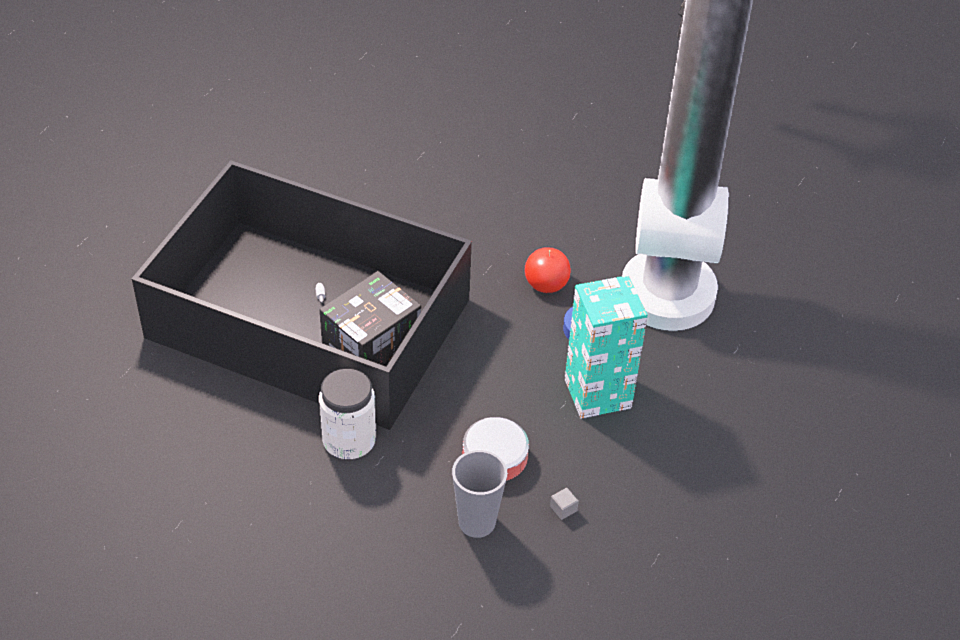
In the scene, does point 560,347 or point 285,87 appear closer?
point 560,347

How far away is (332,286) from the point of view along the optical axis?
2126 mm

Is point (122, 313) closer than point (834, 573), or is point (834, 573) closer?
point (834, 573)

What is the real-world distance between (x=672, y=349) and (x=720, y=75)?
1.384ft

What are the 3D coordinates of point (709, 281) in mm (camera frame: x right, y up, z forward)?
(328, 55, 2113)

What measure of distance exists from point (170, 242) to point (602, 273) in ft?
2.038

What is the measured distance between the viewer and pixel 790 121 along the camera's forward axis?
240.9 centimetres

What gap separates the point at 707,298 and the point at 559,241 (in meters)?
0.250

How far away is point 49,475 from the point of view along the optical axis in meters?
1.893

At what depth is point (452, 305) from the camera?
204.7 cm

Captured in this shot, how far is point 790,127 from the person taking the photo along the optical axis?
2.399 meters

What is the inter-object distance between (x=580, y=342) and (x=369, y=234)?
37.5 cm

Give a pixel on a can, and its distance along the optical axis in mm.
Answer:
[499,442], 1908 mm

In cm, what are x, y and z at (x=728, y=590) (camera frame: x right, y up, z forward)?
(30.5, -33.2, 181.2)

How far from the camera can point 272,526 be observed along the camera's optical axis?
1852 millimetres

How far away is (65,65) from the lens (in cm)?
244.4

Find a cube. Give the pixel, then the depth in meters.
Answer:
[564,503], 1.860 meters

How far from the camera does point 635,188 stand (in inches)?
90.14

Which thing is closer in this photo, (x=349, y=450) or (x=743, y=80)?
(x=349, y=450)
